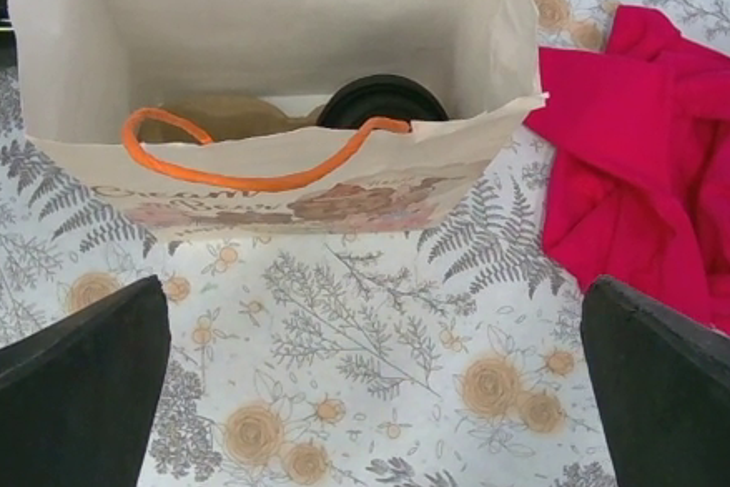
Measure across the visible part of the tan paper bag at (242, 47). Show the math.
Real size ≈ 21.1 cm
Edges: (19, 55), (534, 37)
Apparent size = √((534 - 19)² + (55 - 37)²) = 515 px
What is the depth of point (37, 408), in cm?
9.2
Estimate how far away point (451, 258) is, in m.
0.546
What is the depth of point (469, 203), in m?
0.557
